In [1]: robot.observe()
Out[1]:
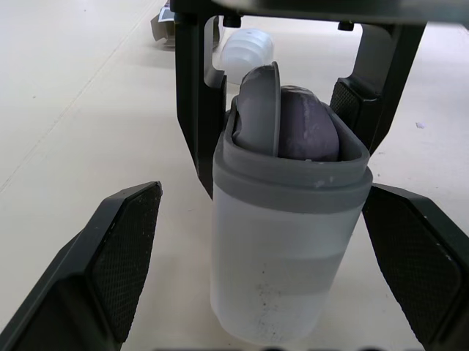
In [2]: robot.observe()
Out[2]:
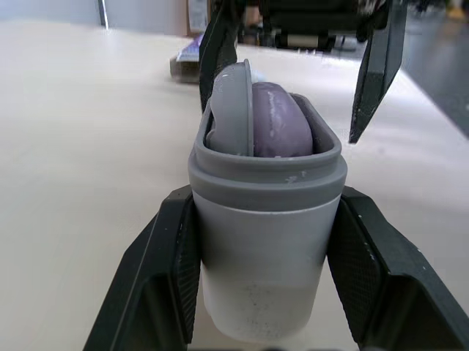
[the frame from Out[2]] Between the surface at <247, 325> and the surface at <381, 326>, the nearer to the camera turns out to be the surface at <381, 326>.
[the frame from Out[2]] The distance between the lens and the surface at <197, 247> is 3.2 inches.
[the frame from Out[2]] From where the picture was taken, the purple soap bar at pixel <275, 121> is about 2.9 inches away.
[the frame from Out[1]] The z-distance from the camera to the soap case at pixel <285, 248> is 3.0 inches.
